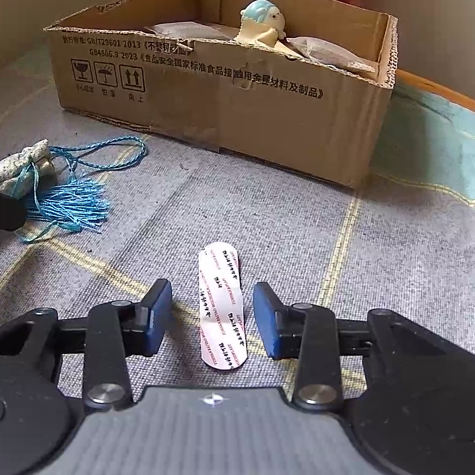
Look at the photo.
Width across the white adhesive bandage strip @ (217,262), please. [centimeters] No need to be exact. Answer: 2 centimeters
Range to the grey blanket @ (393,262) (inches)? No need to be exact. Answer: 7 inches
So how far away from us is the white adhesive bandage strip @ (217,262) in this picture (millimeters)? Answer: 178 millimeters
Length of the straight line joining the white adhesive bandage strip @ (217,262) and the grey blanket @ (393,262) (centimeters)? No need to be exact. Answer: 10 centimeters
